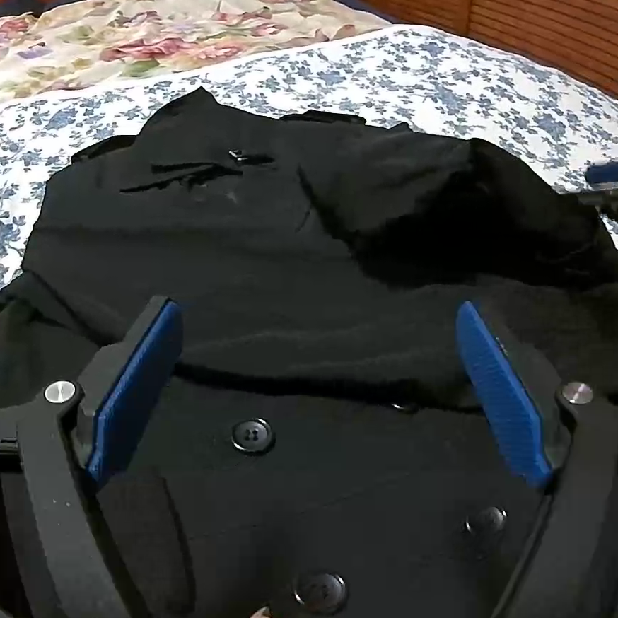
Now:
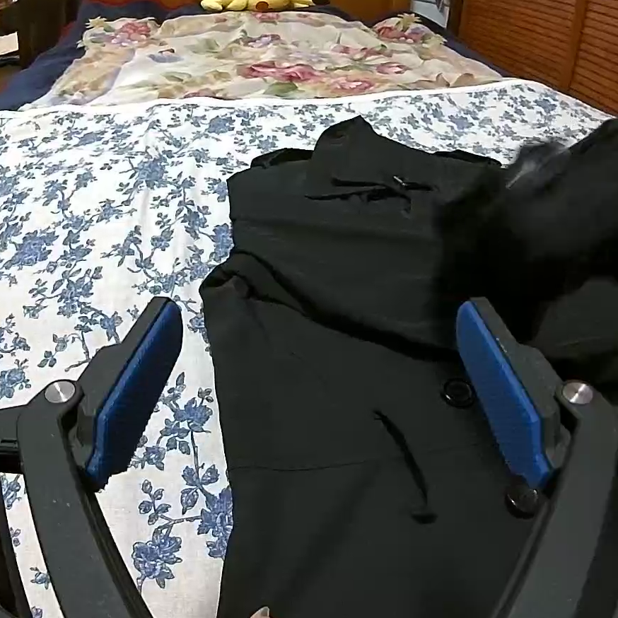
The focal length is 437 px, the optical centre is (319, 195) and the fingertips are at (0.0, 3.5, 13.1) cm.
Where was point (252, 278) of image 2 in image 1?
[33, 299]
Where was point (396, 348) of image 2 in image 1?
[183, 375]
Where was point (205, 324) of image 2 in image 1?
out of view
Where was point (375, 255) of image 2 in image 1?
[173, 255]
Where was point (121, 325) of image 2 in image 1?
out of view
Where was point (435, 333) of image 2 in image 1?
[234, 353]
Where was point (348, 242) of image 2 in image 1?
[145, 243]
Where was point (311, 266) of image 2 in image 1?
[94, 279]
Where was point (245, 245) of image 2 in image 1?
[29, 262]
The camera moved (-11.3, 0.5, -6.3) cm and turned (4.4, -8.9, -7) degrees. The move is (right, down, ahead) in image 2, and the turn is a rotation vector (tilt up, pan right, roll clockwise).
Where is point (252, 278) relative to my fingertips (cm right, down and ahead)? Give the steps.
In image 1: (33, 299)
Lens distortion: too large to triangulate
Estimated depth ≈ 33.1 cm
Right of the camera ≈ -5.2 cm
Down from the camera ≈ 6.4 cm
Offset = (right, down, depth) - fingertips = (-5.2, 6.4, 33.1) - (0.0, 3.5, 13.1) = (-5.2, 2.9, 20.0) cm
Between the fingers? no
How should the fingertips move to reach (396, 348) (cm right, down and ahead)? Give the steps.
In image 1: (183, 375)
Lens distortion: too large to triangulate
Estimated depth ≈ 29.8 cm
Right of the camera ≈ 5.5 cm
Down from the camera ≈ 11.1 cm
Offset = (right, down, depth) - fingertips = (5.5, 11.1, 29.8) - (0.0, 3.5, 13.1) = (5.5, 7.6, 16.7) cm
Between the fingers? no
